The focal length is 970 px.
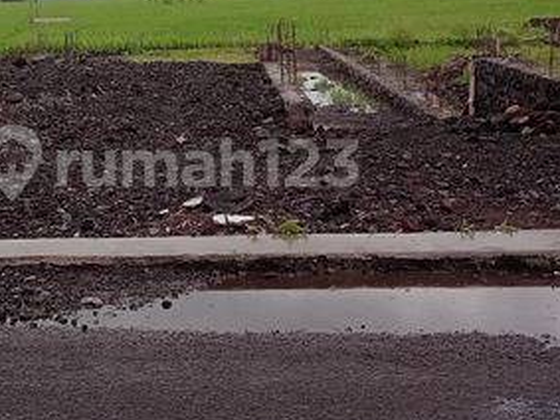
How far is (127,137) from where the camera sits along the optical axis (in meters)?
11.3

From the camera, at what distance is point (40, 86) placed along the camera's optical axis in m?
15.3

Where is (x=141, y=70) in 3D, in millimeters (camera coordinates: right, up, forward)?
(-2650, 2670, 18255)

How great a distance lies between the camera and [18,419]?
13.6 feet

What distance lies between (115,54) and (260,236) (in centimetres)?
1774

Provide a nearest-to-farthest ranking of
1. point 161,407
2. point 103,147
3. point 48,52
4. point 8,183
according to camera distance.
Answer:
point 161,407
point 8,183
point 103,147
point 48,52

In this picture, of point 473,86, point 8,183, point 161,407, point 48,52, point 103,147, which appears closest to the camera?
point 161,407

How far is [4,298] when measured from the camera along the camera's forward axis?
5779 mm

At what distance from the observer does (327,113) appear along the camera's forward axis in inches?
563

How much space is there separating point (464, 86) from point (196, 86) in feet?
16.1

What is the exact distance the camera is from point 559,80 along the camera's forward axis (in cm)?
1264

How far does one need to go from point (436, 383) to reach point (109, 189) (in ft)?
15.6

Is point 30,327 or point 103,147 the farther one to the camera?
point 103,147

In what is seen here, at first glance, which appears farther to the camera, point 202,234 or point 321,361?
point 202,234

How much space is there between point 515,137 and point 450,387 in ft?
20.2

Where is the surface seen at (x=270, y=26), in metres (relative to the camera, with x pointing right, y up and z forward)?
(-0.31, 5.57, 29.37)

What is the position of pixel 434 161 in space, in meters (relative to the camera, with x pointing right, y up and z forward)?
(1.43, 0.46, 9.29)

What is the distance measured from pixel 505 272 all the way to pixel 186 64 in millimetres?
14389

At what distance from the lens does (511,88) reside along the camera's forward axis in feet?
46.6

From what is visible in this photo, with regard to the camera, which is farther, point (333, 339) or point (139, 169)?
point (139, 169)

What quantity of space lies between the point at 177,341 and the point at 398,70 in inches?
644

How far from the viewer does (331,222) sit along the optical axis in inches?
290

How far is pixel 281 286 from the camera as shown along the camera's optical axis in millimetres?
6264
